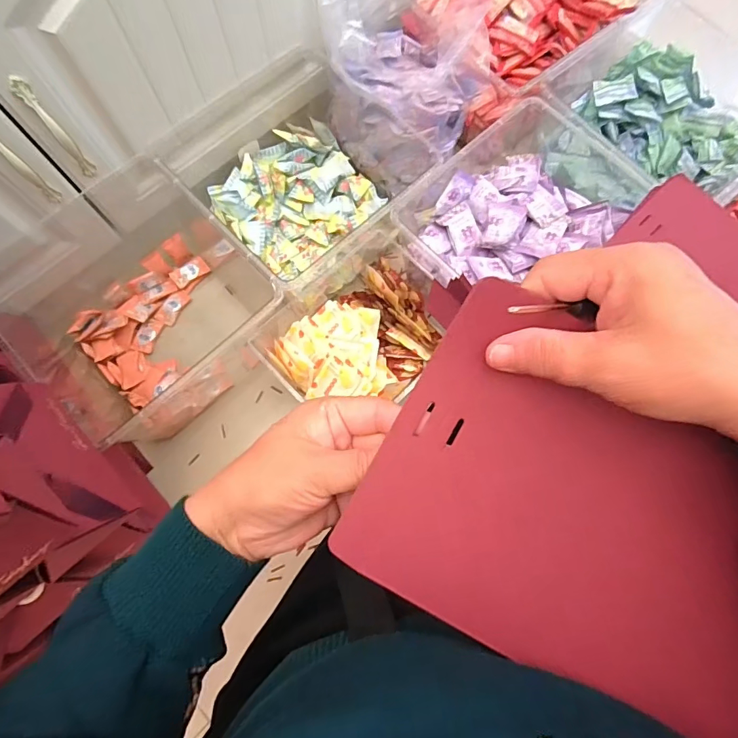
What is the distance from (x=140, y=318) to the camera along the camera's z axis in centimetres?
71.7

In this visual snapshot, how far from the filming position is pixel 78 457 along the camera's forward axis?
413 millimetres

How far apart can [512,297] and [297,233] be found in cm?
60.5

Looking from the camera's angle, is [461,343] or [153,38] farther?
[153,38]

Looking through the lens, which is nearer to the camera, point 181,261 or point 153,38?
point 153,38

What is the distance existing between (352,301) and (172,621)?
0.52 m

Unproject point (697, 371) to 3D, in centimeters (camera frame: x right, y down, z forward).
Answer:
(12.8, 0.1, 17.2)

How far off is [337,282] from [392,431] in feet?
1.80

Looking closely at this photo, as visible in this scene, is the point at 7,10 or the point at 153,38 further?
the point at 153,38

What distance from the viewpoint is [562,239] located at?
2.071 ft

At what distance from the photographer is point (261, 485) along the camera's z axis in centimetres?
23.0

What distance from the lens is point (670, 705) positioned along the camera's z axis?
22.7 centimetres

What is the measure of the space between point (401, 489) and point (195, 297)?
0.64 meters

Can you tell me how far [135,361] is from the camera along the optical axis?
0.71 metres

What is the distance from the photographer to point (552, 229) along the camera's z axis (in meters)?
0.64

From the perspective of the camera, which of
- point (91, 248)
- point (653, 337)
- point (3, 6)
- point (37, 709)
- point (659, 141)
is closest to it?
point (653, 337)

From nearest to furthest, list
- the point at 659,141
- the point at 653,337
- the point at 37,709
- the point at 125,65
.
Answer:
the point at 653,337, the point at 37,709, the point at 125,65, the point at 659,141

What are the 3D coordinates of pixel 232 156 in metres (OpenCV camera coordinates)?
(-0.221, -0.343, 0.717)

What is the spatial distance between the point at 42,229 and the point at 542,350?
2.171 ft

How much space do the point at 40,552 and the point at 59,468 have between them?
72 millimetres

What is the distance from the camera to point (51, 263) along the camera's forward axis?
64.0 cm

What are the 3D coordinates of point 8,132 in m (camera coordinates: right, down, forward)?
(-0.385, -0.253, 0.474)

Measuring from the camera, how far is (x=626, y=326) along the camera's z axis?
0.625 feet
